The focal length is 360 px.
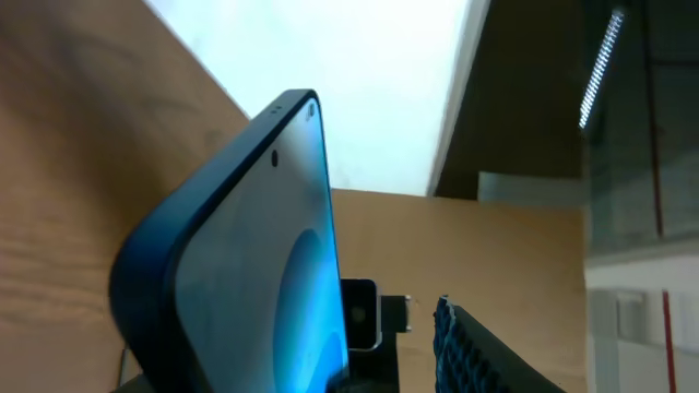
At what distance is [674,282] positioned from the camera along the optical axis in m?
2.35

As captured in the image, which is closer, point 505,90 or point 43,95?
point 43,95

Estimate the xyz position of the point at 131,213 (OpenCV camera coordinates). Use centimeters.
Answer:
(-25.8, 1.9, 41.1)

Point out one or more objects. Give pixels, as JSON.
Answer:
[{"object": "phone", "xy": [240, 273]}]

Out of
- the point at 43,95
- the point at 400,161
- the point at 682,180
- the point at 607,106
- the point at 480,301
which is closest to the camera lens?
the point at 43,95

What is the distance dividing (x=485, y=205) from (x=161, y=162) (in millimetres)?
799

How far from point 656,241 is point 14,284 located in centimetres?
308.6

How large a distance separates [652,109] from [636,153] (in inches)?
12.88

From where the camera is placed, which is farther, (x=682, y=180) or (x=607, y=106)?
(x=607, y=106)

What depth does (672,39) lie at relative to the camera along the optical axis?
7.646 ft

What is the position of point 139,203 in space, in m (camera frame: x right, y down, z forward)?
(-0.255, 0.008, 0.421)

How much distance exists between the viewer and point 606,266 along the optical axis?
2576mm

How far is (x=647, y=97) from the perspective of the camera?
8.456 ft

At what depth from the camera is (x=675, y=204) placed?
242.7 cm

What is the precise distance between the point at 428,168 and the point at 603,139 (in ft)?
9.24

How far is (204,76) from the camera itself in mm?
518

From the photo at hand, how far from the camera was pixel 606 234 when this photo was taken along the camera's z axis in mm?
2784

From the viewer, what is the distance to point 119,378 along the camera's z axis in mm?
419
